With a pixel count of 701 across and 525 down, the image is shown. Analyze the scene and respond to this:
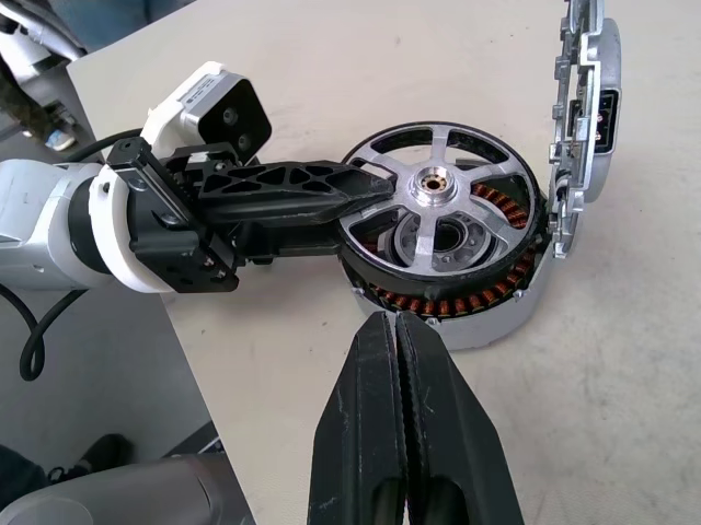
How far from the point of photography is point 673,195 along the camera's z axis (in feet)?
0.60

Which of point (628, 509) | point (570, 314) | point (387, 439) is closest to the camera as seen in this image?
point (387, 439)

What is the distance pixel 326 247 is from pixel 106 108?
0.38 m

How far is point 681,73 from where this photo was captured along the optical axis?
22.5 cm

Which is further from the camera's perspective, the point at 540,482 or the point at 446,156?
the point at 446,156

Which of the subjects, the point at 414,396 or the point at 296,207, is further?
the point at 296,207

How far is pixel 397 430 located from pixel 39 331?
221 mm

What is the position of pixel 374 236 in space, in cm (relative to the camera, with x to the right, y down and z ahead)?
(1.0, -0.9, 16.3)

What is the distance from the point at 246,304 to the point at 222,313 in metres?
0.01

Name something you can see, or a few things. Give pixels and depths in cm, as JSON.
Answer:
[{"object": "spoked rotor", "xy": [437, 213], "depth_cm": 15.7}, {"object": "lid", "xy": [585, 121], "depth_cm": 10.4}, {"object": "motor housing", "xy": [497, 318], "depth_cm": 15.7}]

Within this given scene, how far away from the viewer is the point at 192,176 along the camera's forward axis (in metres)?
0.17

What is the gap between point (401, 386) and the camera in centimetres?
7.6

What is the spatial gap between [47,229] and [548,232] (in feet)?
0.66

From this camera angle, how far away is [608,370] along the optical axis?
5.87 inches

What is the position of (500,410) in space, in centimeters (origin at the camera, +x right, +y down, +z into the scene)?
(5.4, 5.3, 15.2)

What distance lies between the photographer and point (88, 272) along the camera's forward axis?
19.4cm

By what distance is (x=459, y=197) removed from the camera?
0.521ft

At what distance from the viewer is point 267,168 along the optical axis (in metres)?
0.16
